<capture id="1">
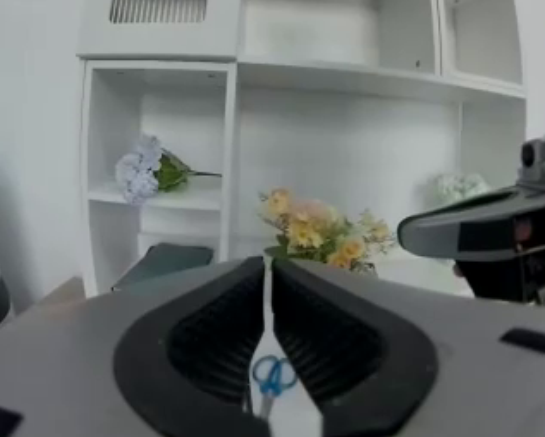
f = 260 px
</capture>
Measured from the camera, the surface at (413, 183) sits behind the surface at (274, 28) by 18.2cm.
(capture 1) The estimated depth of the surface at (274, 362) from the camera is 46.3cm.
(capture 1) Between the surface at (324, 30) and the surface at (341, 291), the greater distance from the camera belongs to the surface at (324, 30).
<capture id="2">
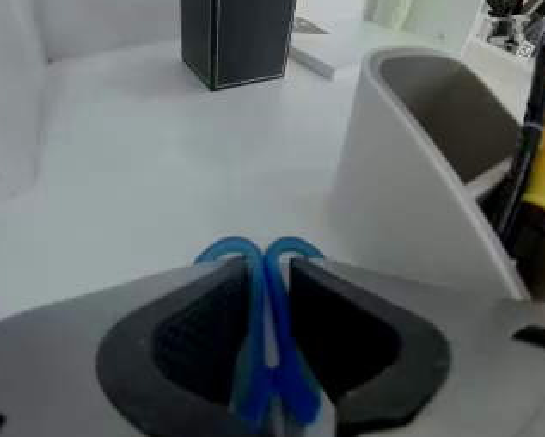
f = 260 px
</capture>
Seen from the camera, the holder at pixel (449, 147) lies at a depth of 14.2cm.
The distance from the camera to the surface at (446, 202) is 7.5cm.
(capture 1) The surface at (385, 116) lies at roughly 66.5cm from the camera.
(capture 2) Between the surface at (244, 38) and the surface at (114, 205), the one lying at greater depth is the surface at (244, 38).
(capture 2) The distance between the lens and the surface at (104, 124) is 17.2cm.
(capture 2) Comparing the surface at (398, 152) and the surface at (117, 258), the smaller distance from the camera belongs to the surface at (398, 152).
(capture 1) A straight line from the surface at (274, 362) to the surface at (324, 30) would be 77.8cm long.
